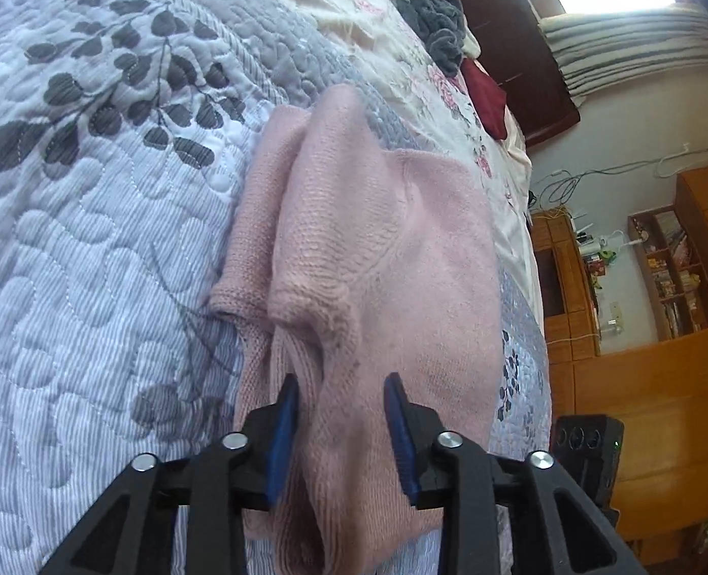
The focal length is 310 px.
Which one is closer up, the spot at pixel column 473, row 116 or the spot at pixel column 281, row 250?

the spot at pixel column 281, row 250

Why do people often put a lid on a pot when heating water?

A lid traps heat and steam, so the water boils sooner and uses less energy.

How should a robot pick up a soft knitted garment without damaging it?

It should pinch a thick fold gently and lift slowly so the knit doesn't snag or stretch.

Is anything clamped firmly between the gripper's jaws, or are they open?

Open, not clamped on anything

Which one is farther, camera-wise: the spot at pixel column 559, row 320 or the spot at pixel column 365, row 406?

the spot at pixel column 559, row 320

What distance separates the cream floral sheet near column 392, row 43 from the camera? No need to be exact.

47 centimetres

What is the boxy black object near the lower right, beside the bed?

It is a black box-shaped device with round dials or openings on its face.

